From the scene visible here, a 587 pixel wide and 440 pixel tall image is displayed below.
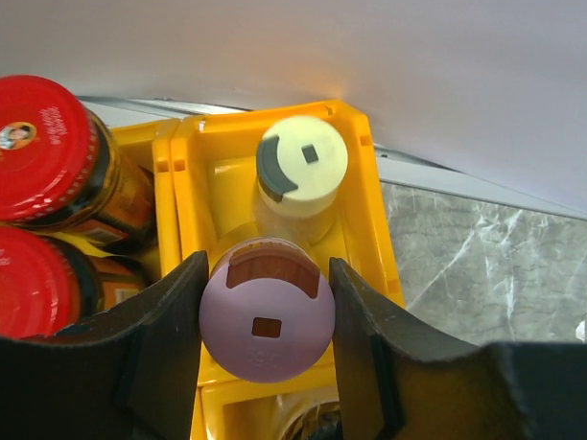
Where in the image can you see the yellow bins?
(189, 202)

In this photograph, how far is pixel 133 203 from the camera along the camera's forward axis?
217mm

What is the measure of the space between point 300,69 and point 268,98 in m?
0.050

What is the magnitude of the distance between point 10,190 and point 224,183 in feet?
0.519

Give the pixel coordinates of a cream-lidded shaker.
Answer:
(302, 164)

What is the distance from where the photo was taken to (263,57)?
0.766ft

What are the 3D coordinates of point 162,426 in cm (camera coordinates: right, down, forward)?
(-3.1, 4.8, 8.6)

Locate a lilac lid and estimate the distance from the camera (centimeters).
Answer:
(266, 325), 11.5 centimeters

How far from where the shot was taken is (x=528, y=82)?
0.640 feet

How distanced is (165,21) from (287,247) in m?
0.170

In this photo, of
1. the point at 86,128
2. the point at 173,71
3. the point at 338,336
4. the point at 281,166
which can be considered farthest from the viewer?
the point at 173,71

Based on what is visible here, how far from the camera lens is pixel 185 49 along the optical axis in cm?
24.0

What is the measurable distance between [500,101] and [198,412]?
0.237m

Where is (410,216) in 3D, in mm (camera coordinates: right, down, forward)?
(93, -3, 302)

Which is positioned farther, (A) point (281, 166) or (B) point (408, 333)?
(A) point (281, 166)

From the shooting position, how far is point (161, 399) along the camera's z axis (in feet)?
0.281

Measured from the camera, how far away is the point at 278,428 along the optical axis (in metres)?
0.186

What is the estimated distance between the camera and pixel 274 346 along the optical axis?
4.58 inches

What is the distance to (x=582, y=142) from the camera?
9.01 inches

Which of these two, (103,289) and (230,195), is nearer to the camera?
(103,289)
